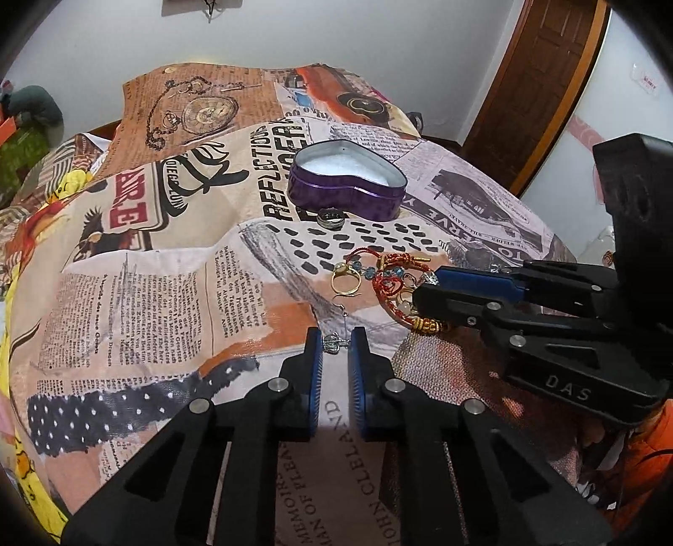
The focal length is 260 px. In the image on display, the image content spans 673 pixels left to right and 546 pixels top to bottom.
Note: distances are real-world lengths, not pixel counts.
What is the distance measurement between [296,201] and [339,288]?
90 millimetres

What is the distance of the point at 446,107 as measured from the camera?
5.372 ft

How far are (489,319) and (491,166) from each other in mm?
2152

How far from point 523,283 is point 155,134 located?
2.028 ft

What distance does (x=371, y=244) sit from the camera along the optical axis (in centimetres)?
18.7

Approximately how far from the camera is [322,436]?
0.293 feet

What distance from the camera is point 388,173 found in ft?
0.74

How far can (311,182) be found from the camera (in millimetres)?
190

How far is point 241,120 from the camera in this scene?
432 mm

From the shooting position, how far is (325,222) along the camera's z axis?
19.8 cm

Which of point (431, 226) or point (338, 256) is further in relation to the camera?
point (431, 226)

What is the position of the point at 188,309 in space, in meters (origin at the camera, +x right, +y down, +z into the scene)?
(-0.093, 0.024, 0.142)

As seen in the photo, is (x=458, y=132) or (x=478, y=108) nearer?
(x=478, y=108)

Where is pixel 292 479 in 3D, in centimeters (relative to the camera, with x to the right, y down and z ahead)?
(-1.8, 8.6, 8.0)

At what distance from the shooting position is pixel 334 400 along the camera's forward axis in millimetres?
102

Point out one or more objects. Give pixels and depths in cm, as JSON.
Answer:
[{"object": "drop earring", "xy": [334, 342], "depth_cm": 12.7}]

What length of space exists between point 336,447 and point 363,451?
0.44 inches

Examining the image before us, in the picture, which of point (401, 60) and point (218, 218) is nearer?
point (218, 218)
